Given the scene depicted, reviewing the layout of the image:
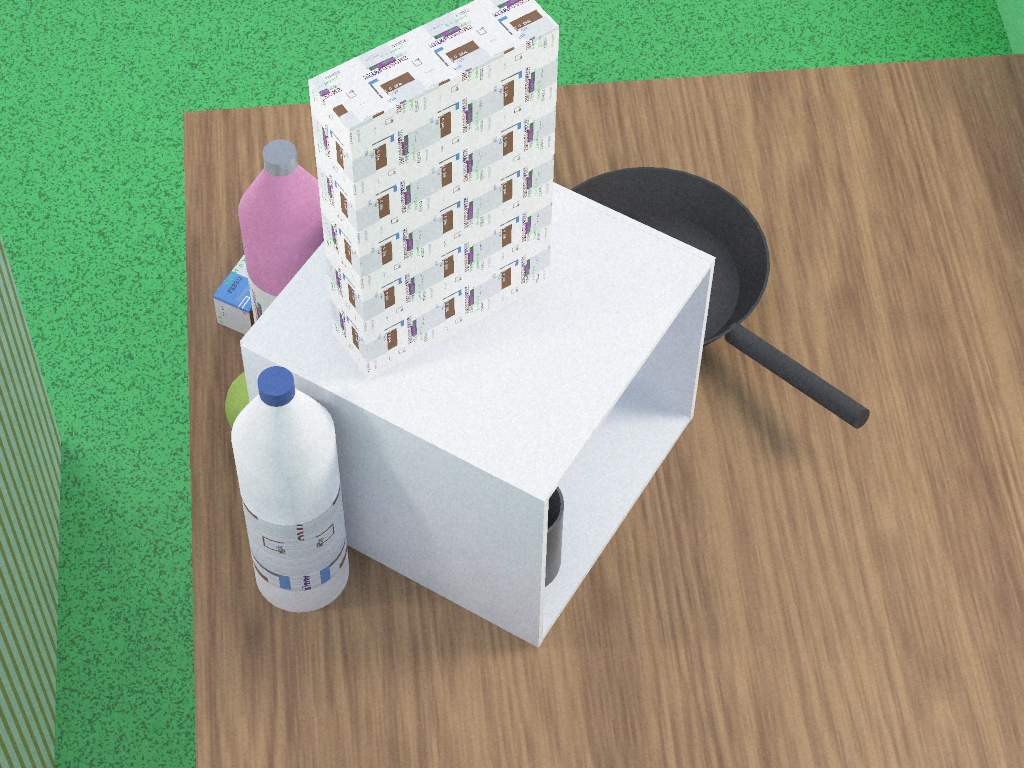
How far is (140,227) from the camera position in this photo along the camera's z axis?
3.066 m

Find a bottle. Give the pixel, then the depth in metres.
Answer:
(291, 494), 1.824 metres

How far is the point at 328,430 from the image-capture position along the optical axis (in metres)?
1.818

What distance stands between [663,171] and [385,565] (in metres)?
0.532

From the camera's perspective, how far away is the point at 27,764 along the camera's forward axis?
2.400 metres

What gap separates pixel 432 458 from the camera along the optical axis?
5.954 feet

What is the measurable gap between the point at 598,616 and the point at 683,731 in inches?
5.43

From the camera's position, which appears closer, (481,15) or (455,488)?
(481,15)

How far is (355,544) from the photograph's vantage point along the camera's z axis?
202.3 cm

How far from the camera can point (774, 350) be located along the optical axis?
2103 millimetres

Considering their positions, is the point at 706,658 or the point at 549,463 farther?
the point at 706,658

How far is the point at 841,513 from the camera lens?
6.755 feet

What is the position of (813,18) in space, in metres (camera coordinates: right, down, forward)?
(0.466, -0.565, 3.317)

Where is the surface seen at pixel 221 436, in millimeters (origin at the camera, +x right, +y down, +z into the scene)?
(-285, 51, 2103)

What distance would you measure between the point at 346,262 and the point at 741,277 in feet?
1.995

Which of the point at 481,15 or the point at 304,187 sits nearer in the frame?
the point at 481,15

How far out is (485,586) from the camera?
1.939 meters

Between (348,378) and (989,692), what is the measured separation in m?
0.651
